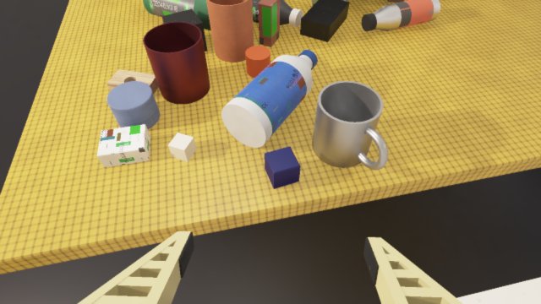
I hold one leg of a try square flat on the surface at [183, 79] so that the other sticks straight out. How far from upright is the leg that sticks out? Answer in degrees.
about 89°
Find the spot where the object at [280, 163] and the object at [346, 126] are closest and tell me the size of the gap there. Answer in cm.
about 3.8 centimetres
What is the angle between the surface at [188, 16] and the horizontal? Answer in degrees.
about 0°
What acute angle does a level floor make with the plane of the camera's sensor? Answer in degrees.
about 40°
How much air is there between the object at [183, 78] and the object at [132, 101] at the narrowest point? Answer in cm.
about 1.9 centimetres
